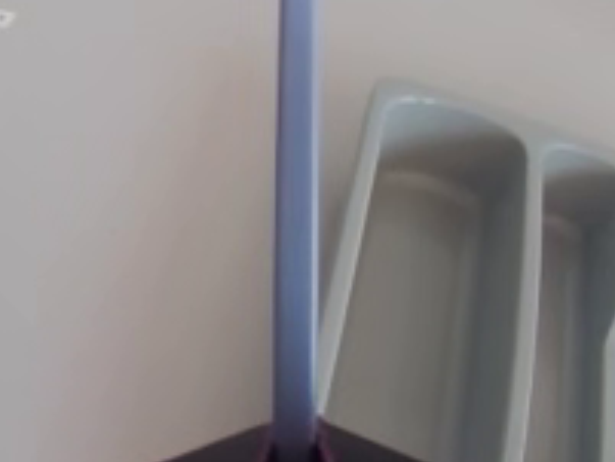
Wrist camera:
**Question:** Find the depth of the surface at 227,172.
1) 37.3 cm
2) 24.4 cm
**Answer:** 1)

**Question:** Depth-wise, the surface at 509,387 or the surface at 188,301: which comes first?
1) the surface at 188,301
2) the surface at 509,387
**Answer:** 2)

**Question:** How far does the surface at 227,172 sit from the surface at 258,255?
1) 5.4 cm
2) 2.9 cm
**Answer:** 1)

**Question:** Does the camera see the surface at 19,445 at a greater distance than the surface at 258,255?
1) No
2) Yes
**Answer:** 1)

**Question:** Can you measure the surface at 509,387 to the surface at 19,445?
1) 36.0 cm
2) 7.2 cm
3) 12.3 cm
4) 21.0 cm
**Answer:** 4)

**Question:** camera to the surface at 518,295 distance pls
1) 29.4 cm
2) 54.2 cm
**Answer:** 1)

